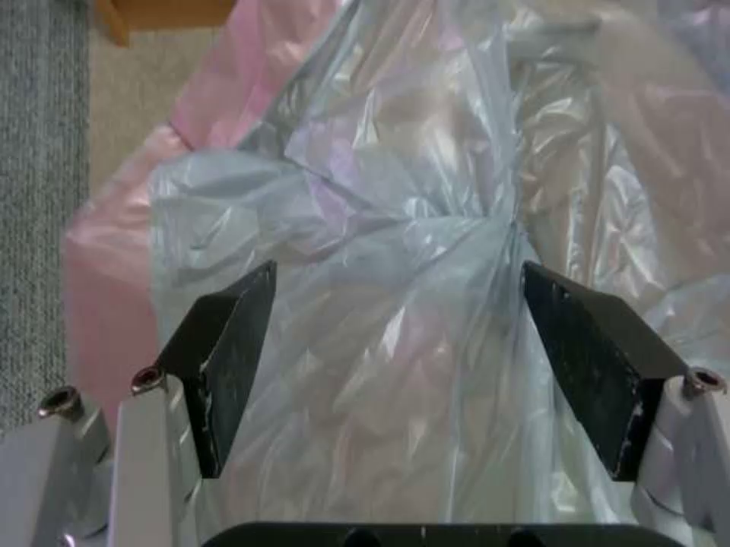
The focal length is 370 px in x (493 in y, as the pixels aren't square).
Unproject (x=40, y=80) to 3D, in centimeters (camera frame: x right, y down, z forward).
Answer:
(-35.7, -16.0, 41.1)

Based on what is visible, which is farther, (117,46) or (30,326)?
(117,46)

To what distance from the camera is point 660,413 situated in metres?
0.082

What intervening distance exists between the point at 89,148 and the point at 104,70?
0.074 m

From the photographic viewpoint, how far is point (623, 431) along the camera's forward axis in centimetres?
8.8

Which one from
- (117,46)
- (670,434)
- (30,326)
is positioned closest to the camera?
(670,434)

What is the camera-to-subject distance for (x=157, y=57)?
17.14 inches

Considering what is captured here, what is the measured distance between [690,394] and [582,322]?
2.8cm

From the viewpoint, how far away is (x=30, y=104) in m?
0.403

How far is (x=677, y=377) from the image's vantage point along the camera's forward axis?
0.082 metres

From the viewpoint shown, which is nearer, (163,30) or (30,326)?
(30,326)

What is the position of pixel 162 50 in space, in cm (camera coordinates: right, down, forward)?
(-23.8, -19.7, 43.8)

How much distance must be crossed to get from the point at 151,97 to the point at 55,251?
159 mm

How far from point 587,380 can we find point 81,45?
0.546 metres

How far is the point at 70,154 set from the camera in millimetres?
400

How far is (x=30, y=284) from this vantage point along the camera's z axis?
36.2 centimetres

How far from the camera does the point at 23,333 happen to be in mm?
351

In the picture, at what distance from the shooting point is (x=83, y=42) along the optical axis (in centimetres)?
42.6

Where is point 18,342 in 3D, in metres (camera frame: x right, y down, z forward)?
(-0.324, 0.048, 0.349)

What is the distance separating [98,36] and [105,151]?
11.1 cm

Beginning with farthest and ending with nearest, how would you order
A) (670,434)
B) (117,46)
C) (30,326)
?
(117,46)
(30,326)
(670,434)

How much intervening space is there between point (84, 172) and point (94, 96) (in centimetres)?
6.9

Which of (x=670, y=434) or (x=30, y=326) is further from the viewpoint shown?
(x=30, y=326)
